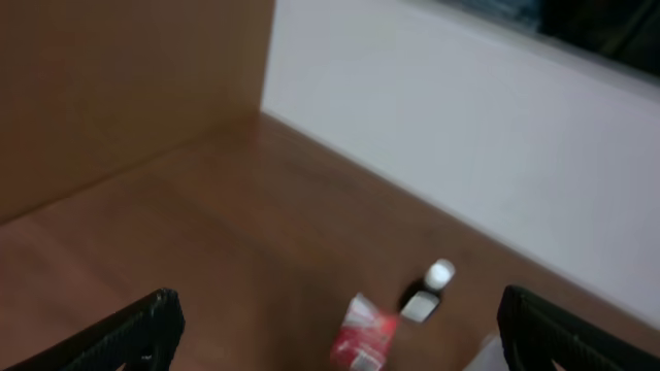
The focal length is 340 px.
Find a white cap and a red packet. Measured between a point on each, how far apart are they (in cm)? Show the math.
White cap: pixel (440, 272), depth ≈ 46.6 cm
Red packet: pixel (361, 346), depth ≈ 43.6 cm
Gap across the image ≈ 14.4 cm
Depth gap = 46.6 − 43.6 = 3.0 cm
Straight-line distance = √(gap across the image² + depth gap²) = √(14.4² + 3.0²) = 14.7 cm
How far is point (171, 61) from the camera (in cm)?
58.9
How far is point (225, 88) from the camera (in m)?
0.741
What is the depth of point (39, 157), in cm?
48.4
